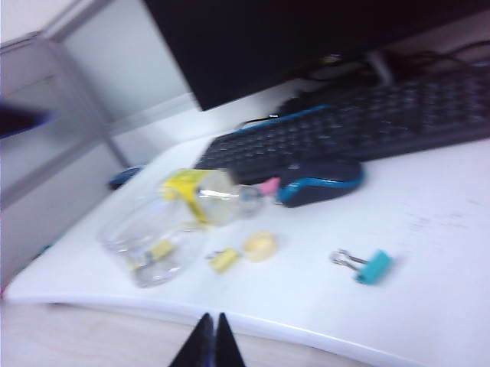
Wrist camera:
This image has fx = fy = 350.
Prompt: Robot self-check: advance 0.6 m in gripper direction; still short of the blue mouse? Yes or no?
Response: No.

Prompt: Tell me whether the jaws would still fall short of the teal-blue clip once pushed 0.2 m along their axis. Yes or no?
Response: No.

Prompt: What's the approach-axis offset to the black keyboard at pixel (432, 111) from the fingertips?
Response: Approx. 0.293 m.

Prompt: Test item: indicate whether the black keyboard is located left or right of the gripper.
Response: Right.

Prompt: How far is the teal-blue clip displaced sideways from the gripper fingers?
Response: Right 0.093 m.

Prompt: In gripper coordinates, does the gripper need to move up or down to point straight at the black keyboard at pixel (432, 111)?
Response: Down.

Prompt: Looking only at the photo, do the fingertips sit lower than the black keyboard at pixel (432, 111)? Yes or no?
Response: Yes.

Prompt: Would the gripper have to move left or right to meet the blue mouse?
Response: Right.

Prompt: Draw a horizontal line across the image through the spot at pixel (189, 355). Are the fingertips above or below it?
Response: Above.

